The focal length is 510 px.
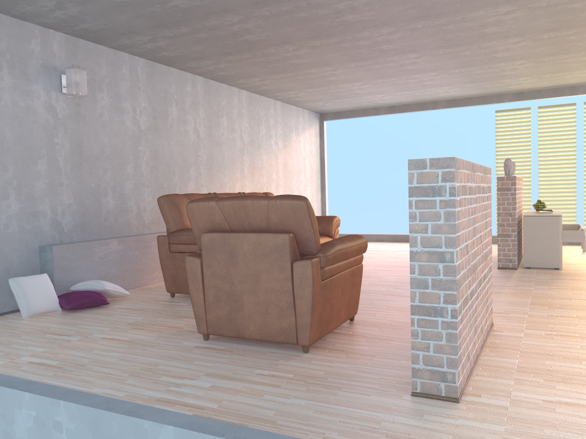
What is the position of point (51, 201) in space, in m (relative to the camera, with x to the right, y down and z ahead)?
(-2.18, -0.16, 4.57)

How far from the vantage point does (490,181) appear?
11.0ft

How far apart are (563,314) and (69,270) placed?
4051 mm

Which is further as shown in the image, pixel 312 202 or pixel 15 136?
pixel 312 202

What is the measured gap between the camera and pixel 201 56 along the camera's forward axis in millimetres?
5582

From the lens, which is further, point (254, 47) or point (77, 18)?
point (254, 47)

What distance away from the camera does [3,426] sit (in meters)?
2.17

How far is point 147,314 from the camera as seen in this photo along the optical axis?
403cm

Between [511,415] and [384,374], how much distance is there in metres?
0.65

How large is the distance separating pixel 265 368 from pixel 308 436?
2.62 feet

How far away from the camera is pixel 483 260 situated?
298 centimetres

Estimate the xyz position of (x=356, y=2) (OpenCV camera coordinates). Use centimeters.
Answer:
(52, -177, 413)

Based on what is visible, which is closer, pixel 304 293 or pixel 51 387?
pixel 51 387

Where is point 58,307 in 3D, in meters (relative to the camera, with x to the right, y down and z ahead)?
(-1.95, 0.73, 4.21)

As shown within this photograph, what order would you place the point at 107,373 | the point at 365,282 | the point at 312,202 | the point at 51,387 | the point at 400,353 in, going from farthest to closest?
the point at 312,202 > the point at 365,282 > the point at 400,353 > the point at 107,373 > the point at 51,387

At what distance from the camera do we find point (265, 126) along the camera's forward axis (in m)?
7.97

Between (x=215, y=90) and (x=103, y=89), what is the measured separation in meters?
1.95

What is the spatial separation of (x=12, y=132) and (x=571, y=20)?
5.11m

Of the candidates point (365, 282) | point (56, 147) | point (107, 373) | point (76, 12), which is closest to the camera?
point (107, 373)

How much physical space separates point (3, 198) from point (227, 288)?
2.35 m

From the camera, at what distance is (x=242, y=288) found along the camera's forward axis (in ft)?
9.93

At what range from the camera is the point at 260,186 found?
25.7 ft

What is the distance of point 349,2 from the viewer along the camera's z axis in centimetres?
413
